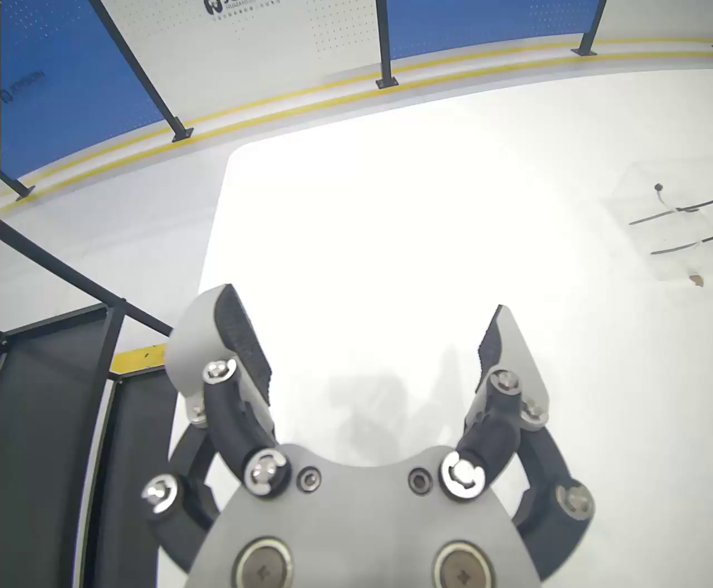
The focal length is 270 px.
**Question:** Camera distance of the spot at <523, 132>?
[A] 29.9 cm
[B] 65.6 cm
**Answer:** [A]

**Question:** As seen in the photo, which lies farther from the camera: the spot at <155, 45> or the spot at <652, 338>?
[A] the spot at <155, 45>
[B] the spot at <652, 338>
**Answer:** [A]

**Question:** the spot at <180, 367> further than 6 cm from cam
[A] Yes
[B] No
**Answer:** [A]

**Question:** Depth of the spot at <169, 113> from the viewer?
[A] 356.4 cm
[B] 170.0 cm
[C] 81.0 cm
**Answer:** [B]

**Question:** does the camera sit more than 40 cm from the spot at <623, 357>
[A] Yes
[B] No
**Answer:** [B]

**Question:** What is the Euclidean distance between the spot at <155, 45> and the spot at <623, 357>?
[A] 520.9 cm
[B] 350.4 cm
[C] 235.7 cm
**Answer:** [C]

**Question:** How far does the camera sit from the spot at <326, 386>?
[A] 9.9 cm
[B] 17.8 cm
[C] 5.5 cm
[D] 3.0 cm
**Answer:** [B]

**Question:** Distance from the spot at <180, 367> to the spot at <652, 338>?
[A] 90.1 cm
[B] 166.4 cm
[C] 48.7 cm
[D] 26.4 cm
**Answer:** [D]

